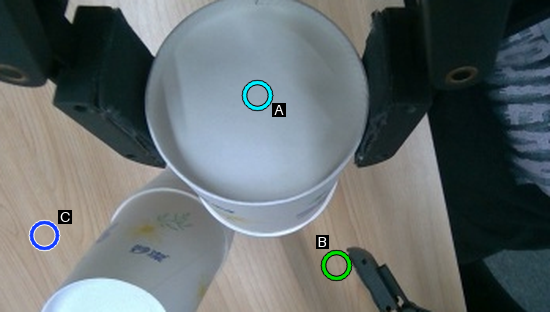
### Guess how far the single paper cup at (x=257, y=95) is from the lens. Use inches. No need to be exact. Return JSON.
{"answer_in": 3}

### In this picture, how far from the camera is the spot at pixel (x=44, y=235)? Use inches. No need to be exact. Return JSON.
{"answer_in": 13}

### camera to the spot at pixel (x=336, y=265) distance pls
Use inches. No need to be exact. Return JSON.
{"answer_in": 13}

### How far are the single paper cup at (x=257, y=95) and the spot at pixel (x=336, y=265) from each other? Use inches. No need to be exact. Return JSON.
{"answer_in": 11}

